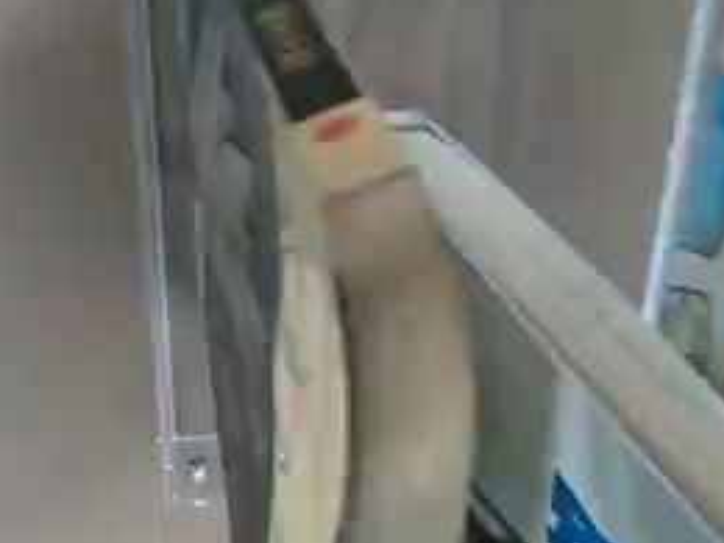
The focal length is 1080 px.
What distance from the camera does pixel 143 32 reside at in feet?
1.06

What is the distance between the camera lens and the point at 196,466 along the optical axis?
42.2 cm

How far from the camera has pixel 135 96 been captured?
0.34 m

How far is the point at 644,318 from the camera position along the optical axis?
19.4 cm

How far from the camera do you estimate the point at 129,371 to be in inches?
15.50

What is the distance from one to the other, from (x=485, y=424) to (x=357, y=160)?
0.304 feet

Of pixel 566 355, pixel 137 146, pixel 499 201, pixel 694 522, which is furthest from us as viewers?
pixel 137 146

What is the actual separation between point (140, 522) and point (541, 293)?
291mm

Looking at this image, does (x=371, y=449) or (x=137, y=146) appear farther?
(x=137, y=146)

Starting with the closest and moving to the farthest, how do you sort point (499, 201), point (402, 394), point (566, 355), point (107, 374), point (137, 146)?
point (402, 394), point (566, 355), point (499, 201), point (137, 146), point (107, 374)

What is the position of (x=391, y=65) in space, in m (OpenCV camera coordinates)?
(0.009, -0.064, 0.336)

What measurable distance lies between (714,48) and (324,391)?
8.4 centimetres

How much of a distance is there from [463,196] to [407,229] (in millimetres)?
99

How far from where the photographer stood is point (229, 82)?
0.646 feet

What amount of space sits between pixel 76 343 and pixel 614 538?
0.26 metres

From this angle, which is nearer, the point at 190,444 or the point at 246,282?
the point at 246,282

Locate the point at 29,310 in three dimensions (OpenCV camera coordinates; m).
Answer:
(-0.118, 0.014, 0.375)

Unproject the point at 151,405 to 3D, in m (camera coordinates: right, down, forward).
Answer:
(-0.079, 0.050, 0.403)

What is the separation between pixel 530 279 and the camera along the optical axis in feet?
0.62

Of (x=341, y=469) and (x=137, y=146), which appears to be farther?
(x=137, y=146)

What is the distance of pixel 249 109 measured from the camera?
170 millimetres

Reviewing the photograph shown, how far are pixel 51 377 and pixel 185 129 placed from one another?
0.11 meters

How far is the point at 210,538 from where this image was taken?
0.44 m
